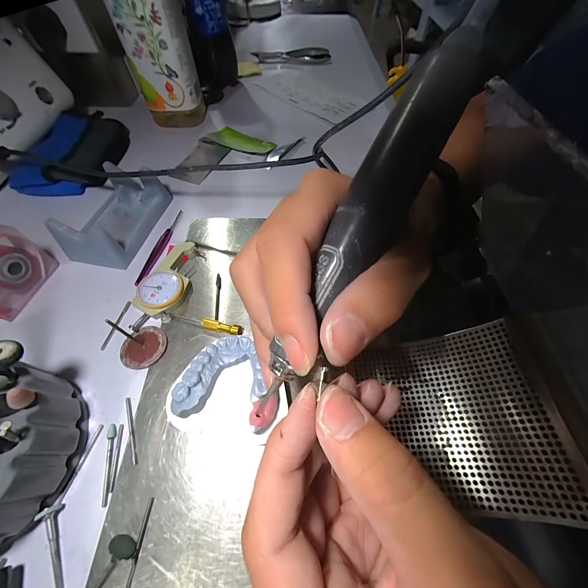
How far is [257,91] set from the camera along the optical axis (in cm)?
46.0

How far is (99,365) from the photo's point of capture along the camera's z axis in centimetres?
19.6

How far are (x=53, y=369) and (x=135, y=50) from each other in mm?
370

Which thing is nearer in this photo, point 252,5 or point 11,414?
point 11,414

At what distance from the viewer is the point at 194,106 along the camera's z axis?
1.193 ft

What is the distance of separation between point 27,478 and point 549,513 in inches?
10.18

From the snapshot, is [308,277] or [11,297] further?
[11,297]

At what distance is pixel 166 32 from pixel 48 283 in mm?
314

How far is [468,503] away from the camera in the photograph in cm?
13.6

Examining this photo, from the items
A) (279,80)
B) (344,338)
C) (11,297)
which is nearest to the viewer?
(344,338)

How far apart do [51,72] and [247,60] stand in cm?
35.5

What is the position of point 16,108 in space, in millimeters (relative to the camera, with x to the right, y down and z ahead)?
(-330, -220, 304)

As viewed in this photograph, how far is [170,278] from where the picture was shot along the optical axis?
0.225 meters

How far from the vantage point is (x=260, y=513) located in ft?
0.255

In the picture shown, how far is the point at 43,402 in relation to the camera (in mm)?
147

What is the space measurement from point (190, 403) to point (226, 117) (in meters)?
0.427

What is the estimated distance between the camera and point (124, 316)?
0.214 metres

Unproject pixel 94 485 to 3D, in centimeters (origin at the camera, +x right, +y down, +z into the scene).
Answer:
(-12.1, 11.6, 15.5)

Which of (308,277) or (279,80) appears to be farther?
(279,80)

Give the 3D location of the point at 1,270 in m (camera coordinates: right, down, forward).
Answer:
(-0.232, -0.019, 0.202)

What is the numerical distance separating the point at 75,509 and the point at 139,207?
0.258 m

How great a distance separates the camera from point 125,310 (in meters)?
0.219

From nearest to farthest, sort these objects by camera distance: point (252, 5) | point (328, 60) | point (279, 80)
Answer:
point (279, 80) < point (328, 60) < point (252, 5)
